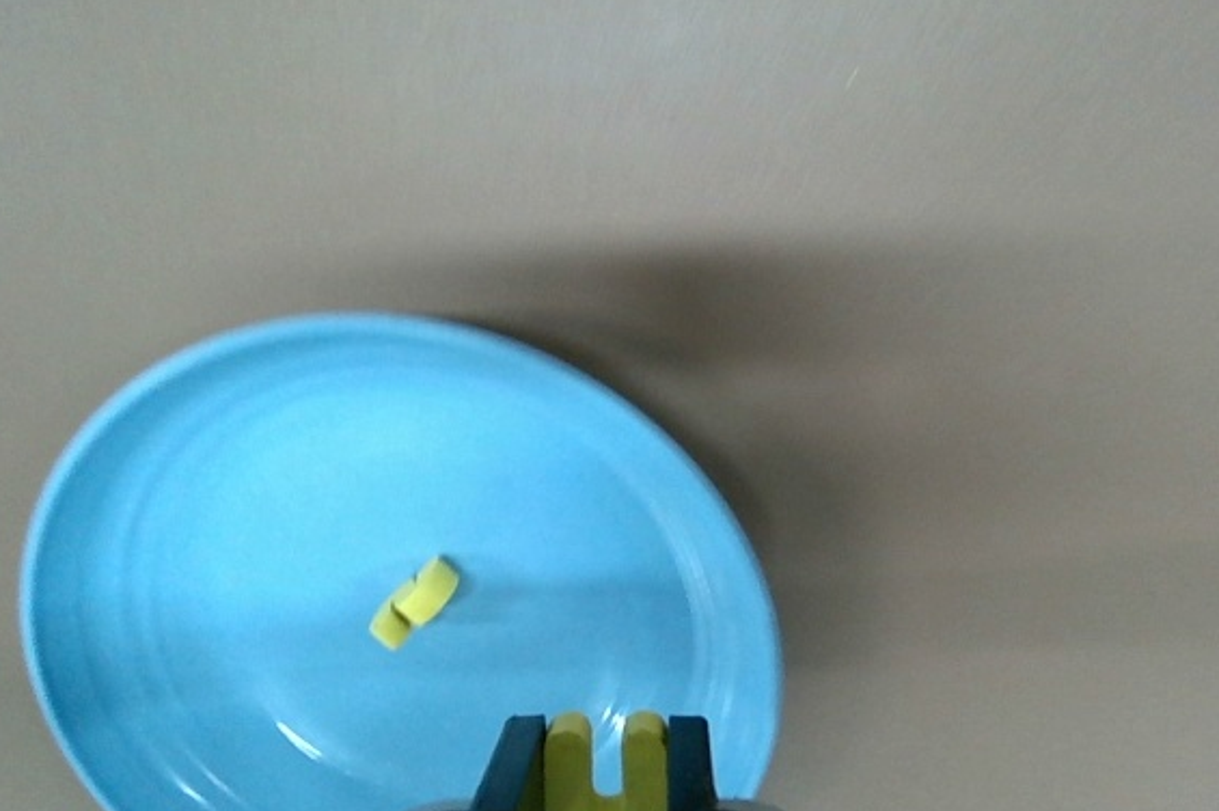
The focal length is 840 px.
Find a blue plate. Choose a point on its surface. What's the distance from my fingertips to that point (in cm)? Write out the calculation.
Where the fingertips would meet: at (603, 765), depth ≈ 16.4 cm
Blue plate: at (229, 520), depth ≈ 22.0 cm
Ahead = object depth - fingertip depth = 22.0 - 16.4 = 5.6 cm
Right of the fingertips ≈ -10.3 cm
Down from the fingertips ≈ -4.3 cm
Straight-line distance = sqrt(ahead^2 + right^2 + down^2) = sqrt(5.6^2 + (-10.3)^2 + (-4.3)^2) = 12.5 cm
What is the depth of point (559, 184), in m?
0.195
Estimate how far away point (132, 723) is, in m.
0.233
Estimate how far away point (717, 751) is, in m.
0.227
